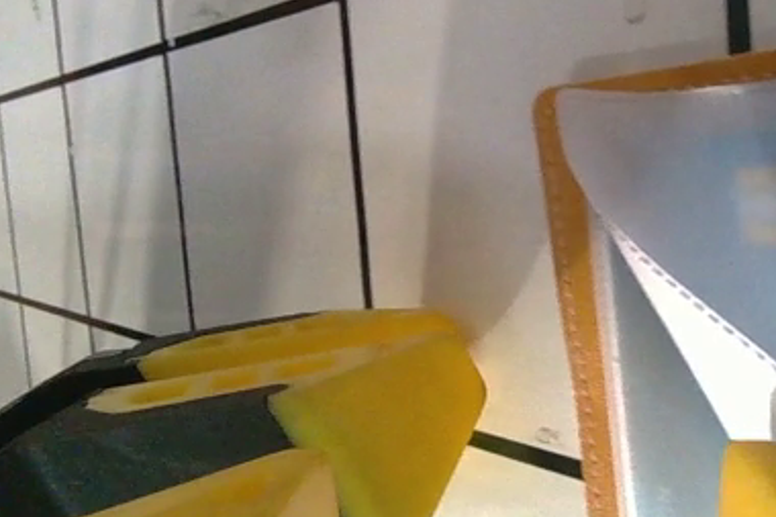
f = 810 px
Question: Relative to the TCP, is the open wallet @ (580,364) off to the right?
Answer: Yes

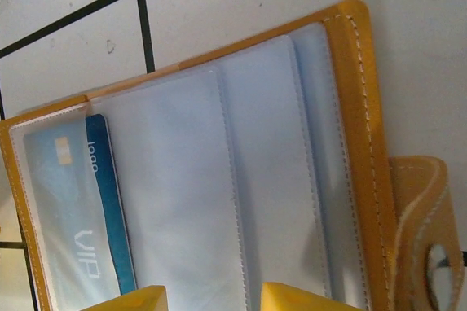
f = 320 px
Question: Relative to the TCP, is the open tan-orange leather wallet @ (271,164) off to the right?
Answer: Yes

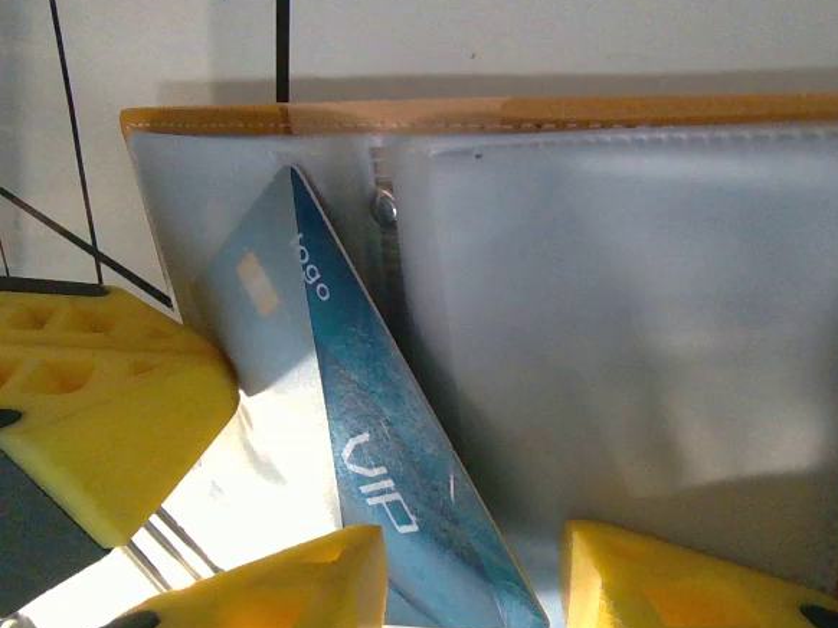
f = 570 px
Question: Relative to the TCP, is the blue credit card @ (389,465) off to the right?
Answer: No

